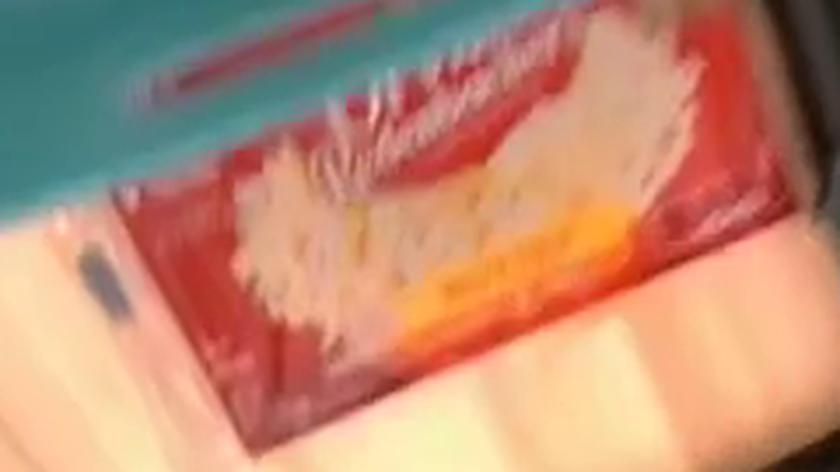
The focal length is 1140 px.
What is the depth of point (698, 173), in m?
0.304
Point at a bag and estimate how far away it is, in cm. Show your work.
Position in the image: (449, 204)
Opposite edges: (182, 329), (775, 60)
Size in the image = √((775 − 182)² + (329 − 60)²) = 651 px
Physical size ≈ 16.8 cm
Depth = focal length × physical size / size in the image = 1140 × 16.8 / 651 = 29.4 cm
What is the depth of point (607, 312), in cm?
31.7
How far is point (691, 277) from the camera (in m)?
0.318
